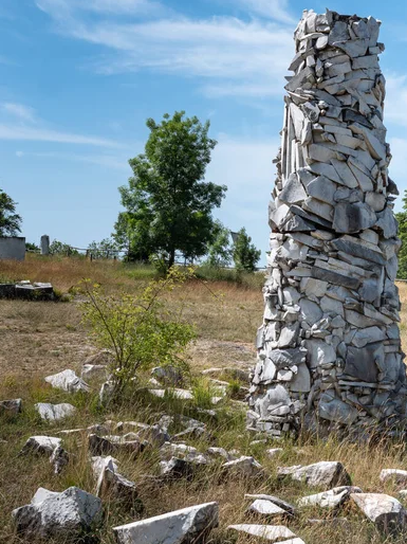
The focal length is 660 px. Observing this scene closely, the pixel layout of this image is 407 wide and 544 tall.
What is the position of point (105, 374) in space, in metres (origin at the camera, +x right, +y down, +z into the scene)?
(-1.33, 1.38, 8.92)

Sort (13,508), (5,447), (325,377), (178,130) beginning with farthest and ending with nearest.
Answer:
1. (178,130)
2. (325,377)
3. (5,447)
4. (13,508)

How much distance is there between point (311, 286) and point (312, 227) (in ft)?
2.09

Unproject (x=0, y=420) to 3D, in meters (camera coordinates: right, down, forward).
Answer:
(-2.06, 1.51, 6.72)

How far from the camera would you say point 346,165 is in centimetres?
714

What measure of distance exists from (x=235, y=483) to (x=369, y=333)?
9.03 ft

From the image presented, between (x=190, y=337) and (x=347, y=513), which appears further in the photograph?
(x=190, y=337)

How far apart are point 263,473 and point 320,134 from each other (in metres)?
3.65

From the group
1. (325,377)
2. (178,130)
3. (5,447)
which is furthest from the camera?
(178,130)

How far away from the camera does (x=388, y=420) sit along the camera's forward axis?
7152 mm

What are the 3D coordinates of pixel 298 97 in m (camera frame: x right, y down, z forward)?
(1.05, -1.93, 7.26)

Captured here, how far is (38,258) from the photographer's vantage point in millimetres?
30637

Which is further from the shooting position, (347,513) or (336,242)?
(336,242)

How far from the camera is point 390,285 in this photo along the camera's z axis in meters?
7.42

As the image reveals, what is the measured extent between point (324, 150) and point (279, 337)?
2061 mm

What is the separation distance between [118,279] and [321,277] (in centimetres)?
1819

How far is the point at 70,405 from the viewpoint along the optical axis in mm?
7240

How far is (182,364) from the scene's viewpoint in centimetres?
799

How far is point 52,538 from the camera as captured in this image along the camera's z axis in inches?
166

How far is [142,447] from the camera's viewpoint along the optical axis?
18.1ft

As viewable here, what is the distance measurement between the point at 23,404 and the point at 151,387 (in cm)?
160

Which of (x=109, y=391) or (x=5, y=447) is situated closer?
(x=5, y=447)

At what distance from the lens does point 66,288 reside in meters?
20.0
